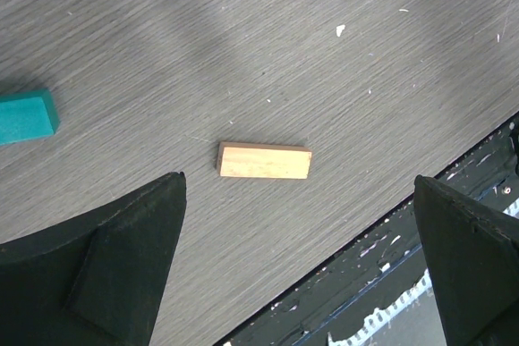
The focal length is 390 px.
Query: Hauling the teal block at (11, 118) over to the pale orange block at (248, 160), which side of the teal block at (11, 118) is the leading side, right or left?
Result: Right.
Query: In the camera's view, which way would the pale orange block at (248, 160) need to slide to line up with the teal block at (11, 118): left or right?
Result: Left.
